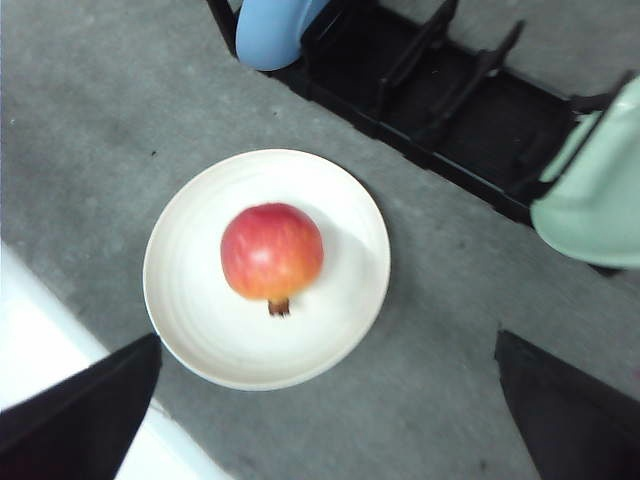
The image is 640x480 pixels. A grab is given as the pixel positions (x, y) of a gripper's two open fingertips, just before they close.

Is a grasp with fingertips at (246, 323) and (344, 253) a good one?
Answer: No

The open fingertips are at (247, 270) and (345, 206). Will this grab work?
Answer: No

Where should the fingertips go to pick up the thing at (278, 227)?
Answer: [[214, 255], [329, 249]]

